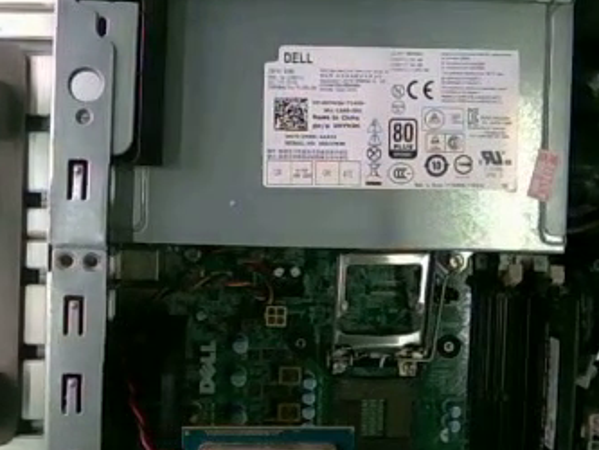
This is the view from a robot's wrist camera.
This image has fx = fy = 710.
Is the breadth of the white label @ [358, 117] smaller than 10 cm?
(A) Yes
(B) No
A

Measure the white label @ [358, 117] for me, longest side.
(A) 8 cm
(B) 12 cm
A

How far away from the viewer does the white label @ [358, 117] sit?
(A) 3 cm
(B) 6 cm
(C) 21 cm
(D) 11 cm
C

